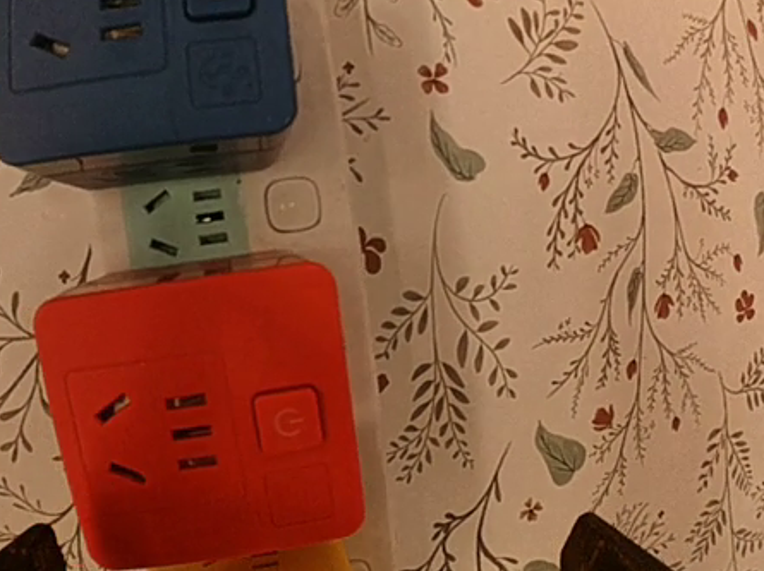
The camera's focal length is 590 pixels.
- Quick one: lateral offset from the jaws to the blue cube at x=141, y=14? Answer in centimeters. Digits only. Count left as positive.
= +3.2
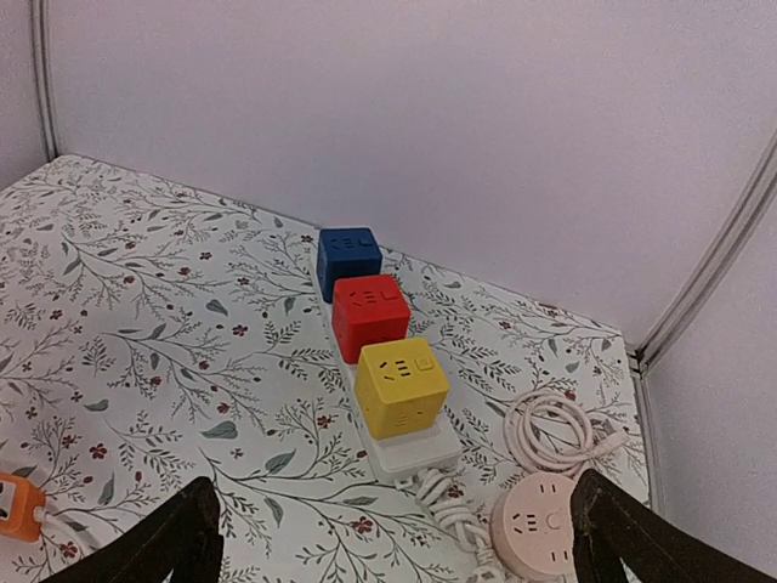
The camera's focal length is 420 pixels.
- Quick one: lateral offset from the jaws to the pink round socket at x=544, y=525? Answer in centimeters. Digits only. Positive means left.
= -13.2
